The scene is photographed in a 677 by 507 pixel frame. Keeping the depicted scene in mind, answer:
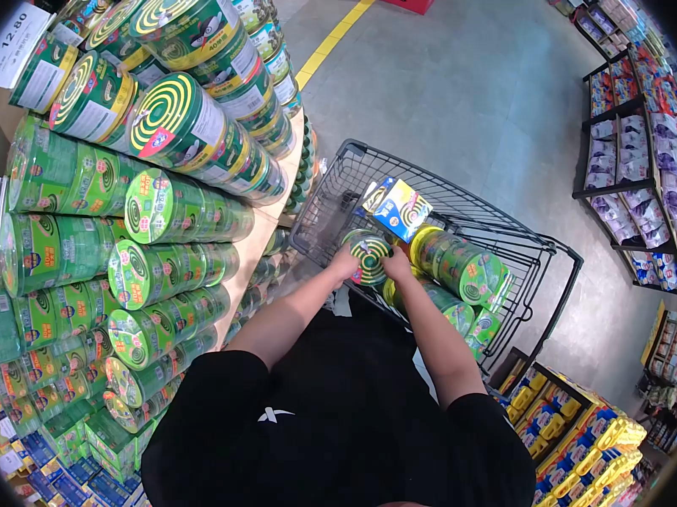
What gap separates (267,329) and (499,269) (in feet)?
1.767

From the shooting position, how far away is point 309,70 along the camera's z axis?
4.321ft

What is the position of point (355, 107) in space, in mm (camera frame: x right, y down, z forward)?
(103, -834, 1314)

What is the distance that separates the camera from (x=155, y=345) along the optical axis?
39.4 cm

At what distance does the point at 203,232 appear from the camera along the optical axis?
48.0 centimetres

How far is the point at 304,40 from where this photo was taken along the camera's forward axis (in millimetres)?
1273

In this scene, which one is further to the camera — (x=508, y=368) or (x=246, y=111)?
(x=508, y=368)

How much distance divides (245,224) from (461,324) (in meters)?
0.634

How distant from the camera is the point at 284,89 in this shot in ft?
1.889

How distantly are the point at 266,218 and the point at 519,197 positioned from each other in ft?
4.959

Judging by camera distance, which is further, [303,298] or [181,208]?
[303,298]

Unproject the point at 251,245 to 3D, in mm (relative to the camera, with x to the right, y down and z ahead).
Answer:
(-264, -23, 761)

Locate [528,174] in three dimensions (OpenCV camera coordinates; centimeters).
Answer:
(125.8, -52.0, 132.0)

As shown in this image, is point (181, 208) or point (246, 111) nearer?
point (181, 208)

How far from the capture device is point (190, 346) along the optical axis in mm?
633

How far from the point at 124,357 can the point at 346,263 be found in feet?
1.771

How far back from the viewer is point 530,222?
127.5cm

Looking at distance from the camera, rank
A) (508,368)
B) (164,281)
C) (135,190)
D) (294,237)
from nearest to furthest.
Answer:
(135,190), (164,281), (294,237), (508,368)

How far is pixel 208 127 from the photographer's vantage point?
29.9 cm

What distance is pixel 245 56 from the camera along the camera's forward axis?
30.0cm

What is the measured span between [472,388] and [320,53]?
1.782 m

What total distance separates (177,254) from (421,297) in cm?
50.6

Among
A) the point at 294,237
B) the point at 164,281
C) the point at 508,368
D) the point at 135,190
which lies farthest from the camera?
the point at 508,368
